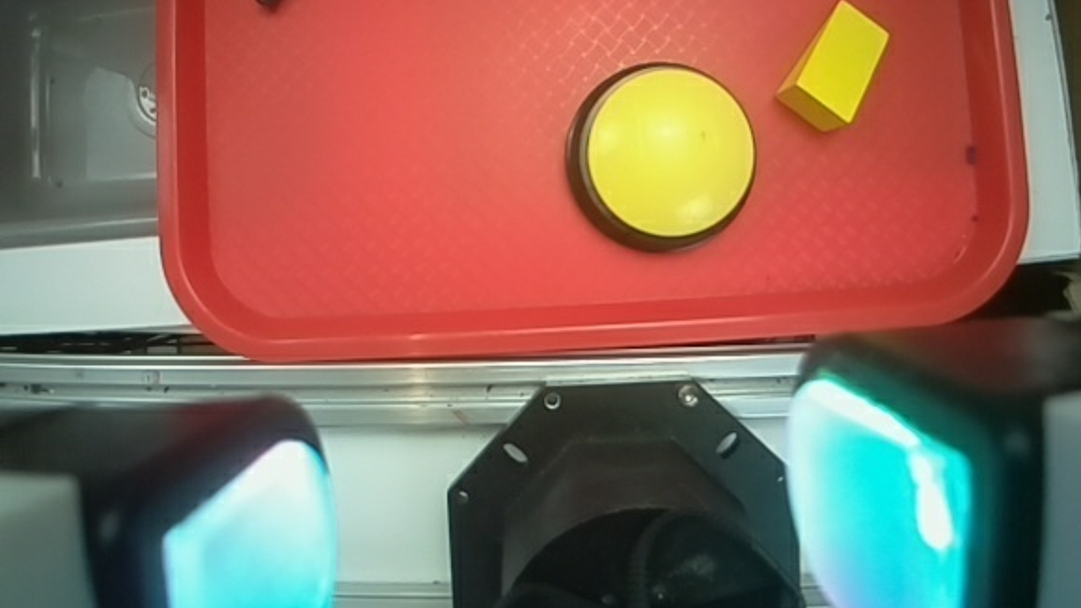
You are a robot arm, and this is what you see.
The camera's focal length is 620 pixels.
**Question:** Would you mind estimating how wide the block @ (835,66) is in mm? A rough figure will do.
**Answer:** 34 millimetres

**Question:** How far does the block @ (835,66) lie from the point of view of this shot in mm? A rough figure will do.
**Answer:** 277 millimetres

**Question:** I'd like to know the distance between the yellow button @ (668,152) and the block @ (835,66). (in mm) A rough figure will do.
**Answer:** 91 millimetres

